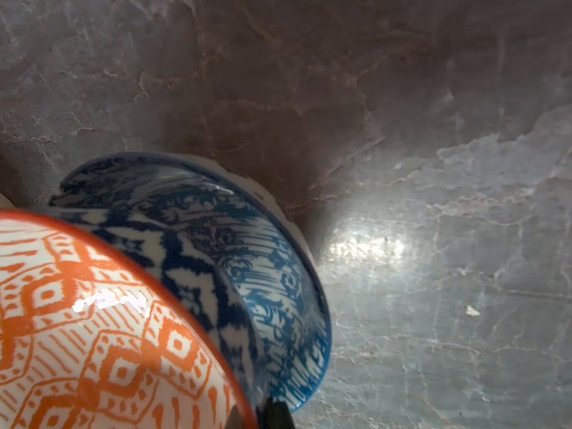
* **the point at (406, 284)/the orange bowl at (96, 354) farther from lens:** The point at (406, 284)
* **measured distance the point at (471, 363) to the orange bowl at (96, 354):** 7 inches
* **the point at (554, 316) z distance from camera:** 6 inches
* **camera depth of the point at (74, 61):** 6 inches
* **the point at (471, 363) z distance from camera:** 7 inches
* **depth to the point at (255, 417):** 3 inches
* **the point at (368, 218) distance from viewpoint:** 6 inches
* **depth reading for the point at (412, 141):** 5 inches
